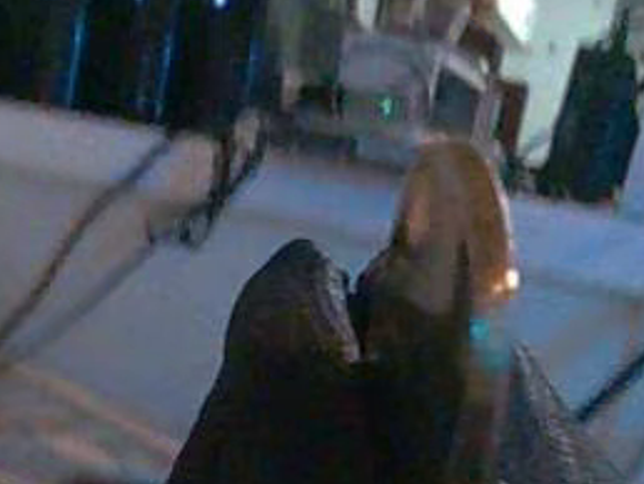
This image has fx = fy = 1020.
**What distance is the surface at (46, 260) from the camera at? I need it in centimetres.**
60.3 centimetres

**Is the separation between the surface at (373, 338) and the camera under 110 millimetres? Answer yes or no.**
yes

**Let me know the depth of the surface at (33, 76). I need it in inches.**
26.6 inches

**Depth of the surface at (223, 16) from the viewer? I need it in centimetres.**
63.2 centimetres

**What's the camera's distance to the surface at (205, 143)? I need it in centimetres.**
55.9 centimetres

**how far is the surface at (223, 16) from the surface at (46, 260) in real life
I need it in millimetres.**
188 millimetres

